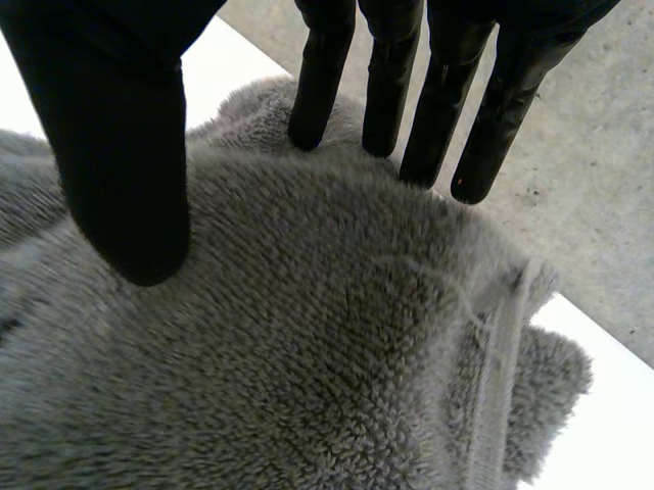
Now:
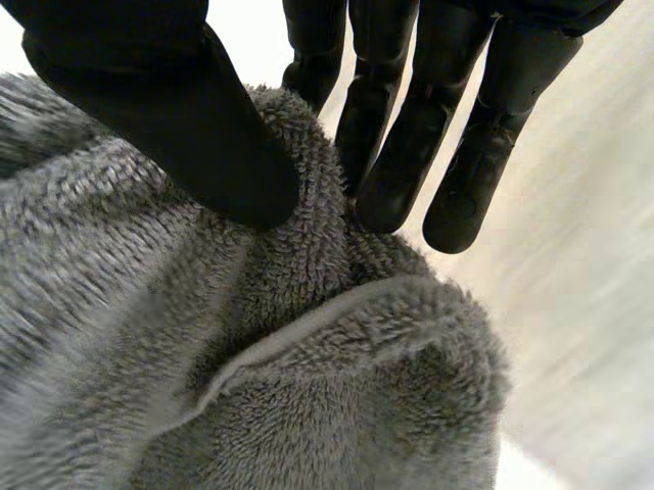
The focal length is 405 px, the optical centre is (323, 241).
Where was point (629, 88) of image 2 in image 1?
out of view
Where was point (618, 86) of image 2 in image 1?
out of view
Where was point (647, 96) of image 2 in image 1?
out of view
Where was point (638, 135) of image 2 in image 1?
out of view
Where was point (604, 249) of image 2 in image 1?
out of view
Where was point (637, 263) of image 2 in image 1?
out of view
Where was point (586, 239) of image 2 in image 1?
out of view
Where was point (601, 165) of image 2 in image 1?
out of view
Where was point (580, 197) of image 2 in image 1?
out of view
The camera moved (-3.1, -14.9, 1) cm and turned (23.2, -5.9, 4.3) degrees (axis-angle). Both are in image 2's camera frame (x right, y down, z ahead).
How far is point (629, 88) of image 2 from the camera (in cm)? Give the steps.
Same point in image 1: out of view, so can't triangulate
Estimated depth ≈ 49.5 cm
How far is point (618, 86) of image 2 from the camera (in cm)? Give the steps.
Same point in image 1: out of view, so can't triangulate
Estimated depth ≈ 50.2 cm
